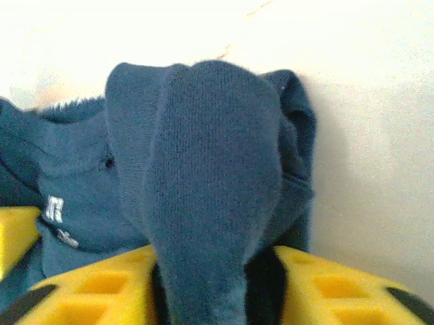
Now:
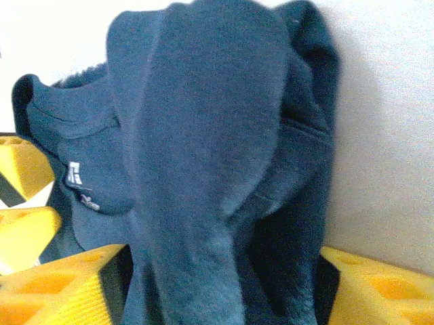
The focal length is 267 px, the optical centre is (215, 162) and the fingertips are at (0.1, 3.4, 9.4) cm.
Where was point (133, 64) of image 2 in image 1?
[135, 117]
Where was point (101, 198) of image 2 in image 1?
[82, 235]
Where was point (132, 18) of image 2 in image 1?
[131, 71]
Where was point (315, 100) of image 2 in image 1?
[299, 155]
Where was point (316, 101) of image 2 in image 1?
[300, 156]
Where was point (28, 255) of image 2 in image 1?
out of view
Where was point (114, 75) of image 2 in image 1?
[113, 124]
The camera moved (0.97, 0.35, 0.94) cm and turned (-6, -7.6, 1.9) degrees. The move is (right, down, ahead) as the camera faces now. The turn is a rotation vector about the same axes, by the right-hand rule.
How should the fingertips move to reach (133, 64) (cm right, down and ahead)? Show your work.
Same point in image 1: (135, 117)
Lens distortion: small
Without the rotation = (135, 117) rotated by (6, 7.6, -1.9) degrees = (169, 92)
Parallax in x = 169 - 133 = 36 px
Pixels from centre = 169 - 215 = -46 px
Depth = (focal length * move right - pixels from centre * move ahead) / parallax = (267 * 0.97 - (-46) * 0.94) / 36 = (258.99 - (-43.24)) / 36 = 302.23 / 36 = 8.4 cm
Right of the camera = (x - centre x) * depth / focal length = (133 - 215) * 8.4 / 267 = -2.6 cm
Down from the camera = (y - centre y) * depth / focal length = (64 - 162) * 8.4 / 267 = -3.1 cm
Offset = (right, down, depth) - fingertips = (-2.6, -3.1, 8.4) - (0.1, 3.4, 9.4) = (-2.7, -6.5, -1.0) cm
Between the fingers? no
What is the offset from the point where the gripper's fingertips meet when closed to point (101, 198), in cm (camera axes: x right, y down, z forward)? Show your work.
Same point in image 1: (82, 235)
Lens distortion: small
Without the rotation = (82, 235) rotated by (6, 7.6, -1.9) degrees = (128, 206)
Parallax in x = 128 - 101 = 27 px
Pixels from centre = 128 - 215 = -87 px
Depth = (focal length * move right - pixels from centre * move ahead) / parallax = (267 * 0.97 - (-87) * 0.94) / 27 = (258.99 - (-81.78)) / 27 = 340.77 / 27 = 12.6 cm
Right of the camera = (x - centre x) * depth / focal length = (101 - 215) * 12.6 / 267 = -5.4 cm
Down from the camera = (y - centre y) * depth / focal length = (198 - 162) * 12.6 / 267 = 1.7 cm
Offset = (right, down, depth) - fingertips = (-5.4, 1.7, 12.6) - (0.1, 3.4, 9.4) = (-5.5, -1.7, 3.2) cm
Between the fingers? no
